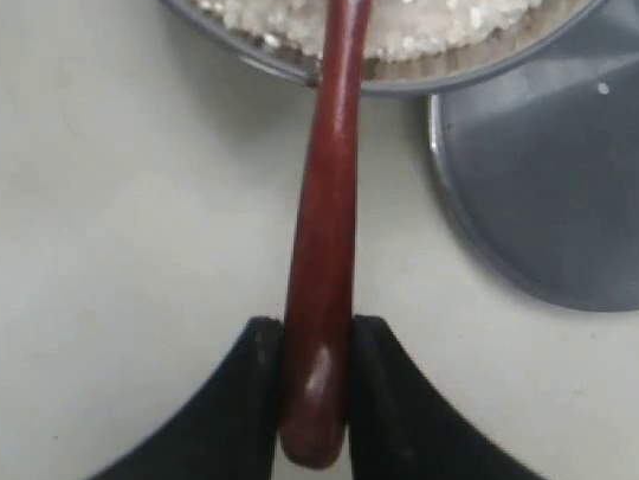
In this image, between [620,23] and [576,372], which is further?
[576,372]

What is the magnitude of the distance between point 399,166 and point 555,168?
63 mm

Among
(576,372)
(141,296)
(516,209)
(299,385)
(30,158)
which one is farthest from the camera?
(576,372)

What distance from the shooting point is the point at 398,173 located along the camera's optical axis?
0.200 meters

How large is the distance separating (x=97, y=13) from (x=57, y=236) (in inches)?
2.54

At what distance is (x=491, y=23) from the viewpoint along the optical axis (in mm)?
129

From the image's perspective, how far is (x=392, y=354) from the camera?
3.94 inches

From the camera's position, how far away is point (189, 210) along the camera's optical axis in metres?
0.182

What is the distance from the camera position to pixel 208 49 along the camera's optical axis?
164mm

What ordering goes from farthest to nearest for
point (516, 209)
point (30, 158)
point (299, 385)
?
point (516, 209)
point (30, 158)
point (299, 385)

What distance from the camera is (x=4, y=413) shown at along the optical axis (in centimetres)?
19.0

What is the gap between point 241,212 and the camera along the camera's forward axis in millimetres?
188

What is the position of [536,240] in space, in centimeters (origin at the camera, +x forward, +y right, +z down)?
(22.4, 8.3, 0.0)

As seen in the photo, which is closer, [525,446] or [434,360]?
[434,360]

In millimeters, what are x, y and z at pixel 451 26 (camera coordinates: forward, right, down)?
(126, 29, -47)

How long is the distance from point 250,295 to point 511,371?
0.125 metres

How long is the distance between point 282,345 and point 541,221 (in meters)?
0.151

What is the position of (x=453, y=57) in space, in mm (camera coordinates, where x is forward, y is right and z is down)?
(129, 30, -41)

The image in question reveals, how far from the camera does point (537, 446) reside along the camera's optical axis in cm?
28.1

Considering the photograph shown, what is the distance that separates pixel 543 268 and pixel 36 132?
181 mm

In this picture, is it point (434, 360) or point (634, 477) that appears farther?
point (634, 477)

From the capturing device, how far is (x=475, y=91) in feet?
0.630
